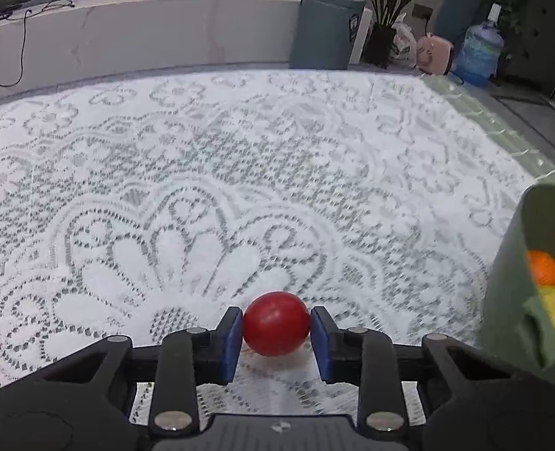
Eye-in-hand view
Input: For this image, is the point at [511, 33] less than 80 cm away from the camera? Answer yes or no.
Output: No
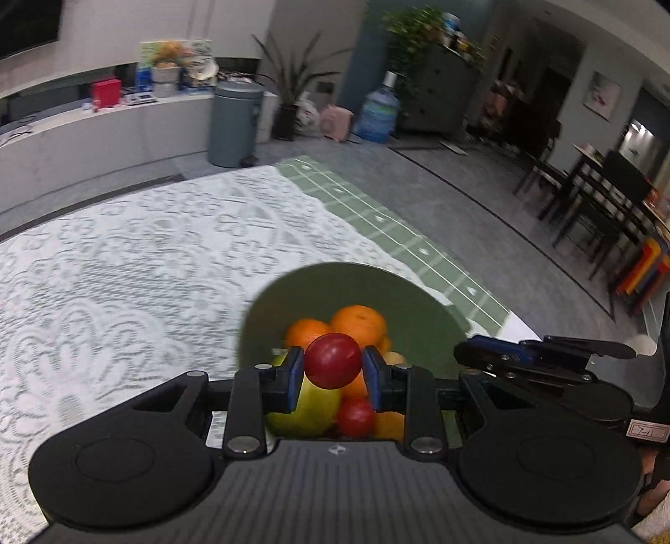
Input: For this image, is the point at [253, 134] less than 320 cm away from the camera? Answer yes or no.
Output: Yes
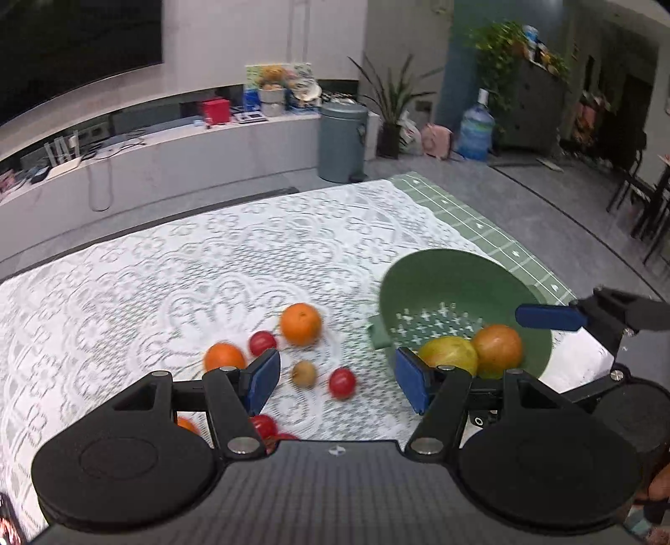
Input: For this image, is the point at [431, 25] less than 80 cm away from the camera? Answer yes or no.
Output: No
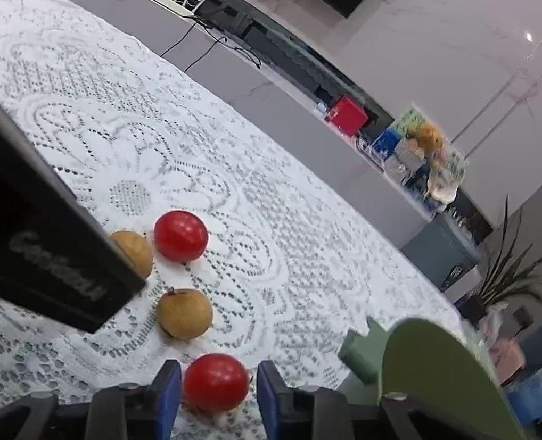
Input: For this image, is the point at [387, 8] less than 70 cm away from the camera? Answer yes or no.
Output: No
